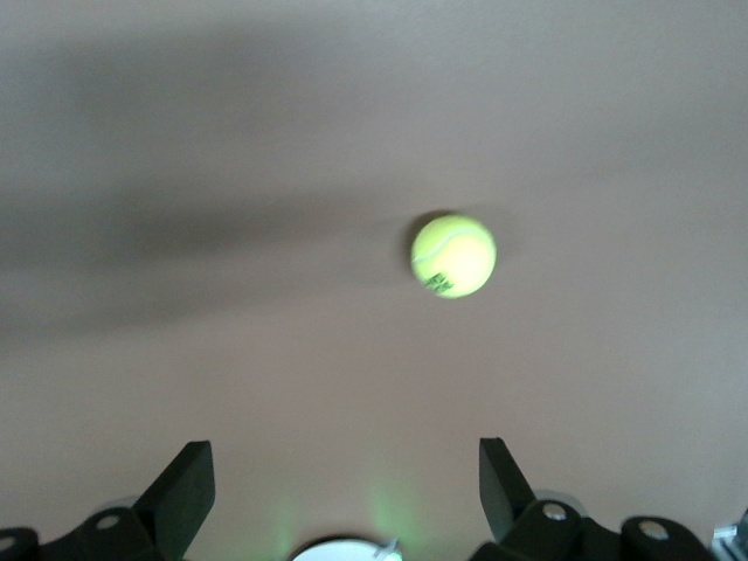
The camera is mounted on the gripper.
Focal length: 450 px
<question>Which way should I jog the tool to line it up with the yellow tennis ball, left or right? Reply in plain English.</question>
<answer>Right, no doubt.</answer>
